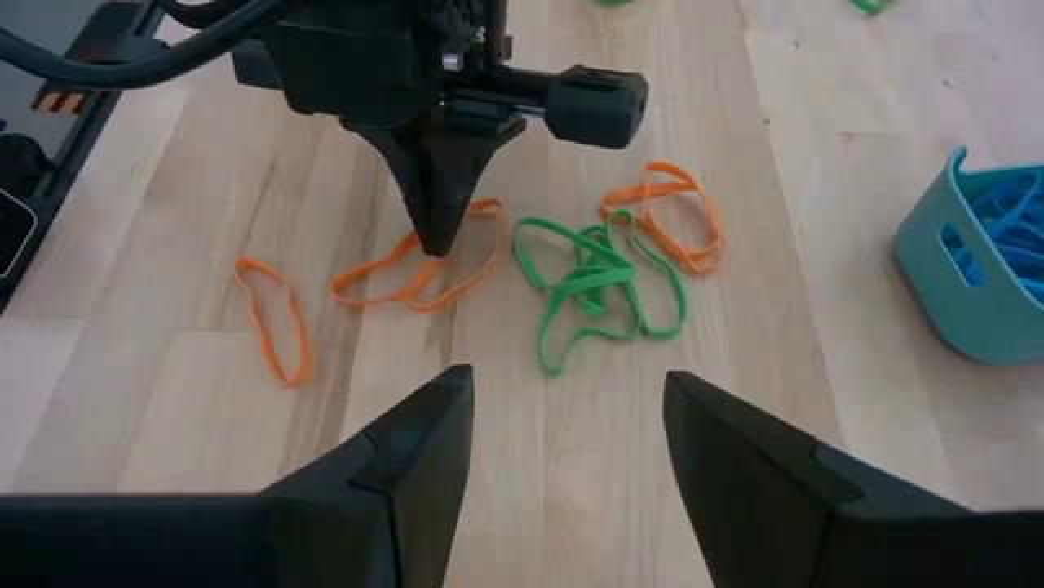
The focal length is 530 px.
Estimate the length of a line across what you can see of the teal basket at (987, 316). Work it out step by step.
Actual span ≈ 9.6 cm
Edge pixels: (968, 173), (968, 356)
Span in pixels = 356 - 173 = 183 px
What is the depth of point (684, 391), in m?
0.095
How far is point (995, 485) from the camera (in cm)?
23.7
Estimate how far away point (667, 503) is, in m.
0.231
